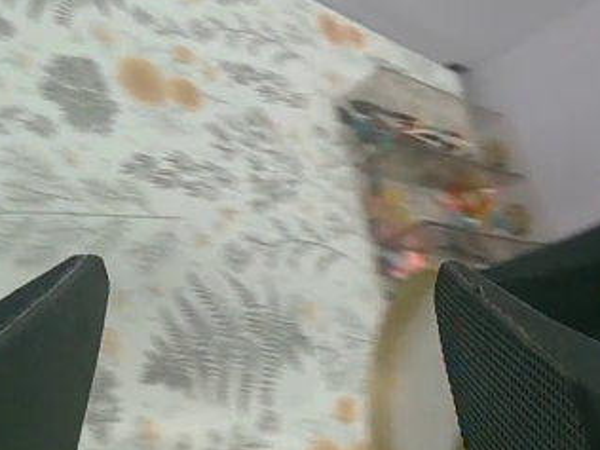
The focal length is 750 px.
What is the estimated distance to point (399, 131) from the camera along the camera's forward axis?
29.98 inches

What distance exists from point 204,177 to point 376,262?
0.647 ft

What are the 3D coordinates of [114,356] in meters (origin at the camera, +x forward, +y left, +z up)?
(0.443, 0.110, -0.078)

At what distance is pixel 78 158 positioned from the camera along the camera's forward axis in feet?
1.564

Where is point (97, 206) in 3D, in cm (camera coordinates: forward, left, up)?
(47.3, 13.0, 1.2)

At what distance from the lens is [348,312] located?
61.8 centimetres

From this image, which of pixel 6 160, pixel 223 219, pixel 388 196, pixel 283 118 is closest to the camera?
pixel 6 160

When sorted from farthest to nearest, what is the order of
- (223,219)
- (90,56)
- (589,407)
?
1. (223,219)
2. (90,56)
3. (589,407)

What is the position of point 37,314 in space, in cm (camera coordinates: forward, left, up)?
(11.0, 3.9, -1.3)

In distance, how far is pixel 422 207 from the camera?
765 millimetres

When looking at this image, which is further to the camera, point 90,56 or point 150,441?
point 90,56

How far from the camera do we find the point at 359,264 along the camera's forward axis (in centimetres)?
65.6

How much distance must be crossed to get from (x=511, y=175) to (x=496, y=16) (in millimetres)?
201

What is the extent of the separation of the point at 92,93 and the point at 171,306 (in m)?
0.156

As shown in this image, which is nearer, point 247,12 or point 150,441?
point 150,441

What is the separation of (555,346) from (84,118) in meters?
0.440

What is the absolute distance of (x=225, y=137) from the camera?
1.932 feet

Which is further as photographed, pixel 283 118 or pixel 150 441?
pixel 283 118

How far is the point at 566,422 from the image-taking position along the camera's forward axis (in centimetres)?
8.6

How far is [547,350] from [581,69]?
34.86 inches

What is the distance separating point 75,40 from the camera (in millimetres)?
512

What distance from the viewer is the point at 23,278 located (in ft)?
1.371

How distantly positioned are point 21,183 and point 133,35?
0.173 metres
